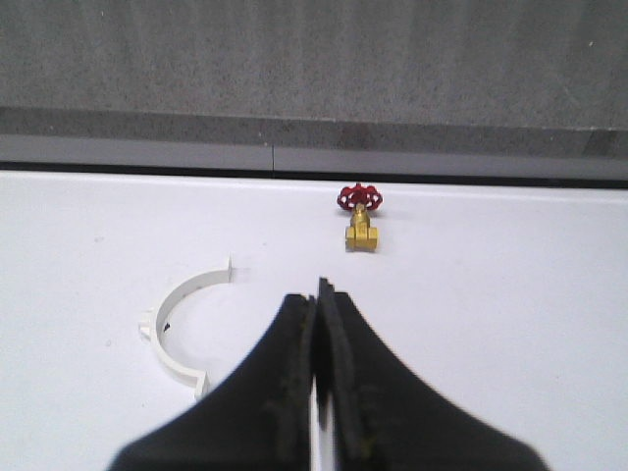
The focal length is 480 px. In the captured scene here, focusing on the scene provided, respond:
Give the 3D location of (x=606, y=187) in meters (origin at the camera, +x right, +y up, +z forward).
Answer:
(0.378, 0.033, 0.628)

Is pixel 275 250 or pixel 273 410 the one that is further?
pixel 275 250

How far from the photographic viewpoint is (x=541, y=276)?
512mm

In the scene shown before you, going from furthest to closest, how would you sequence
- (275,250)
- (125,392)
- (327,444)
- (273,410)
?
(275,250) > (125,392) > (327,444) > (273,410)

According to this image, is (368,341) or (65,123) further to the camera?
(65,123)

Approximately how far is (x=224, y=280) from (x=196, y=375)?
4.27 inches

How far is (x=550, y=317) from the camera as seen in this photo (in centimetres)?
47.3

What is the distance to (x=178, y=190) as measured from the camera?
60.5 cm

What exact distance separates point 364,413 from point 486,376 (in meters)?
0.400

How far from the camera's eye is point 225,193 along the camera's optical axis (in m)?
0.602

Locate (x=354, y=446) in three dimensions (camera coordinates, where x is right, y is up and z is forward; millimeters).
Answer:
(5, -31, 64)

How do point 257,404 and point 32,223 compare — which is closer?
point 257,404

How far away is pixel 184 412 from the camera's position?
69 mm

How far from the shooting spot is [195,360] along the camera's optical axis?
433 mm

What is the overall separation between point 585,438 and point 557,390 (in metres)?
0.042

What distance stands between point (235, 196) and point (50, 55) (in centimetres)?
27.1

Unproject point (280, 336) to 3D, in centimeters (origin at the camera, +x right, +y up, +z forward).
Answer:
(-0.7, -2.5, 9.9)

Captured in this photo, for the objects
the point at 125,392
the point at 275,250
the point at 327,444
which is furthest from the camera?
the point at 275,250

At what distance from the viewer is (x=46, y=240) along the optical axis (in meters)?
0.536

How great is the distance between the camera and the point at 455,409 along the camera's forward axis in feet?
0.234

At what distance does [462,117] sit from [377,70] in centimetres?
11.4

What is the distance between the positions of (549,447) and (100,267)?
448 mm

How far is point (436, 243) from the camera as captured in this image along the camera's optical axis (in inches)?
21.43
